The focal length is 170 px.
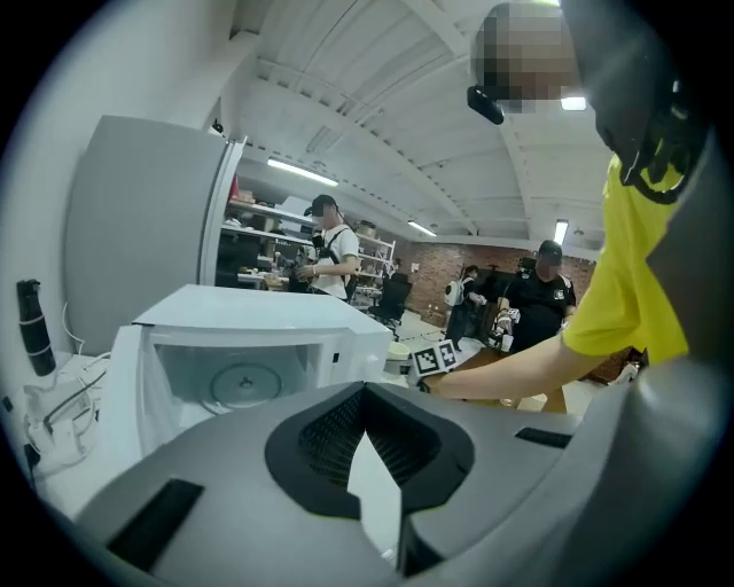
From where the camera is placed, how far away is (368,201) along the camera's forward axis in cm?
396.9

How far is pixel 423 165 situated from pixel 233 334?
315.9cm

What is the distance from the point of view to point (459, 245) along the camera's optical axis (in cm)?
470.8

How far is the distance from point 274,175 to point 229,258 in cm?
223.7

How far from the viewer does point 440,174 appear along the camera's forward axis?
2.424 meters

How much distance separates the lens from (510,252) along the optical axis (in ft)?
12.188

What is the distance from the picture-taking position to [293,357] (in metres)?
0.470

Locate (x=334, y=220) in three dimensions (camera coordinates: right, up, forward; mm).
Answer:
(-258, 586, 1304)

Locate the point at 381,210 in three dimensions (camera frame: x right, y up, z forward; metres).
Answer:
(0.392, 2.262, 4.389)

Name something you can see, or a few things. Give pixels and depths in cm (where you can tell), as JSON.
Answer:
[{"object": "microwave", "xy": [265, 317], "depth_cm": 29.2}, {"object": "bare glass turntable", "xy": [241, 380]}]

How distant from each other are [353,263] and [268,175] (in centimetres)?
322.6

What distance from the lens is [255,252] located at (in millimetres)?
2355

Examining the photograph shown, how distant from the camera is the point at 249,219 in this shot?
302.8cm

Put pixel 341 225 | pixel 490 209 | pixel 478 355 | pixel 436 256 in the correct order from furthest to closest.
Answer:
1. pixel 436 256
2. pixel 490 209
3. pixel 341 225
4. pixel 478 355

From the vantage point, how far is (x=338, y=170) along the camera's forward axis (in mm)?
2953

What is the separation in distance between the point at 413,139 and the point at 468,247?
144.78 inches

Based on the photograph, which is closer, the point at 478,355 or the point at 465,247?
the point at 478,355

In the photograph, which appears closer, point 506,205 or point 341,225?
point 341,225
